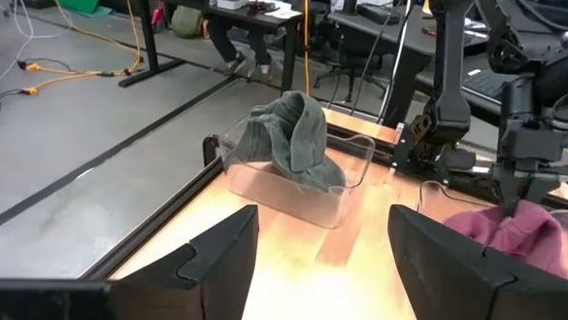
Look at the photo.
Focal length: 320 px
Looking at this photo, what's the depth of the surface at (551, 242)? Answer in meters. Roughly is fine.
0.34m.

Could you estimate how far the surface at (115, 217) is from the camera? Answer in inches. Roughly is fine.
65in.

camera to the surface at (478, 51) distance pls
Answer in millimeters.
1137mm.

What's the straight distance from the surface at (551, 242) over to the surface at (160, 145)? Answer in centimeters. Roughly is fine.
224cm.

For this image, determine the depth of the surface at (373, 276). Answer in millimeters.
481mm.

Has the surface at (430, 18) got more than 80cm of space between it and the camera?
Yes.

